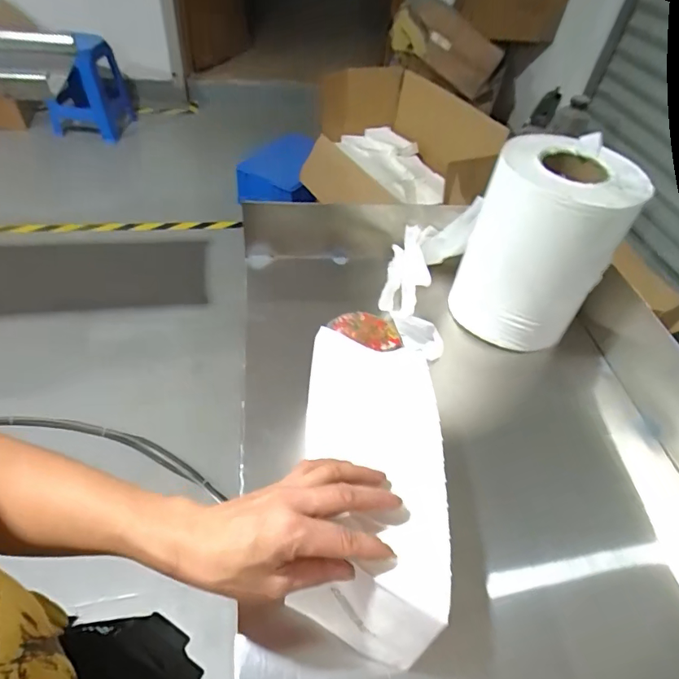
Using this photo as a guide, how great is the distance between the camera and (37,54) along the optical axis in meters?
1.130

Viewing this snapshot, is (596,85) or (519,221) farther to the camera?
(596,85)

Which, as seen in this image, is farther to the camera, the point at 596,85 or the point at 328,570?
the point at 596,85

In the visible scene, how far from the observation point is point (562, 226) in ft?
1.656

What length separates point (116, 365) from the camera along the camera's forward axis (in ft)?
5.604

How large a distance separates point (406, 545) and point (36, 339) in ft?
5.734

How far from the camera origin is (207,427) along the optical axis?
5.646 feet

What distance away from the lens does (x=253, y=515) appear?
0.302 metres

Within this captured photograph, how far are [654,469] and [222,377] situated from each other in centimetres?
138.5

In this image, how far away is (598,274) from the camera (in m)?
0.571

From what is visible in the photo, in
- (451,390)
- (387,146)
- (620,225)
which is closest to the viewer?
(620,225)

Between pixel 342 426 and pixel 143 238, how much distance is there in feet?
7.117

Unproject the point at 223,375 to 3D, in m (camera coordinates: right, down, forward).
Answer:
(-0.428, 0.134, 1.717)

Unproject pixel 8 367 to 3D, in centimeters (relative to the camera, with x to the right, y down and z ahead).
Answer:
(-116.9, 9.9, 164.2)

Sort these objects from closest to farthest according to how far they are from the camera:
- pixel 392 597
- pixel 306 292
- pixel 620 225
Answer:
pixel 392 597 < pixel 620 225 < pixel 306 292

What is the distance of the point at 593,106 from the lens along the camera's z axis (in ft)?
7.250

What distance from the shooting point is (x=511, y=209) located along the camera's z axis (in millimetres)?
532

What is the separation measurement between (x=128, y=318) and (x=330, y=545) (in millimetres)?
1634

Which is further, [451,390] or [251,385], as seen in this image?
[251,385]

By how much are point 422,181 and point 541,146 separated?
1.524 meters

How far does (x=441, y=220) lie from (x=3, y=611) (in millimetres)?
702

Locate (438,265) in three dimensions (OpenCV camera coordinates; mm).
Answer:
(158, -119, 744)

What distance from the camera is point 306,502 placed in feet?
1.025
